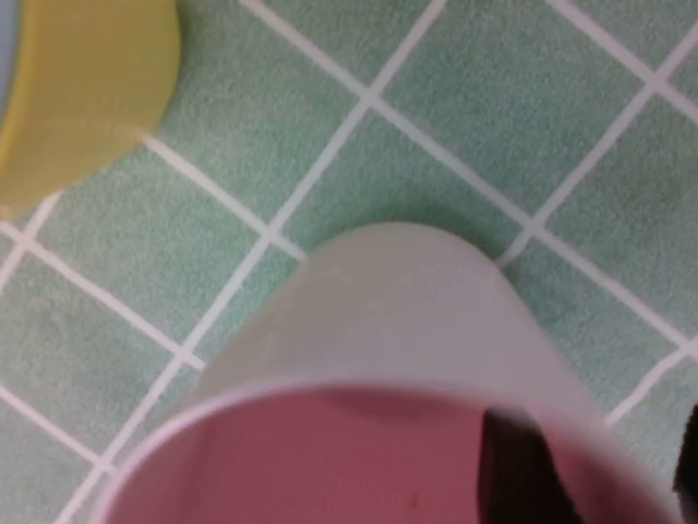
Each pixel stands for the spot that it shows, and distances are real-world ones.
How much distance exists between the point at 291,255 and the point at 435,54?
6.5 cm

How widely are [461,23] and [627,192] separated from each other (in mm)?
63

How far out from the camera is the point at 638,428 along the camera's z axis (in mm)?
191

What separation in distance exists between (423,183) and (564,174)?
0.037 meters

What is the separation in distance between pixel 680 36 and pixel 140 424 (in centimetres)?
18.1

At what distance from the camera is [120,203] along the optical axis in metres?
0.182

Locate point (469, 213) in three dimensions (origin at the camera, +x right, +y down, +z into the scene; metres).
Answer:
(0.035, -0.016, 0.179)

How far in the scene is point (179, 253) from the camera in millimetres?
184

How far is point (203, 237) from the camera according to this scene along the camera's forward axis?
0.183 m

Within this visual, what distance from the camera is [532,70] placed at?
0.170m

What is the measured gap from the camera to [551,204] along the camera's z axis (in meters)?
0.178

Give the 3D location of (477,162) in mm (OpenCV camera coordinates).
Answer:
(37, -29, 176)

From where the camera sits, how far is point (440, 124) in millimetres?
174

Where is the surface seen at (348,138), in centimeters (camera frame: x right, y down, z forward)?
(0.2, -3.6, 17.6)

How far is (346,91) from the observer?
0.173m

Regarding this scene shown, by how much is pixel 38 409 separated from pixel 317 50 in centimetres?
13.2

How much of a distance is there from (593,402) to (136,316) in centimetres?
13.1

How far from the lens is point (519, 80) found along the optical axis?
0.560ft
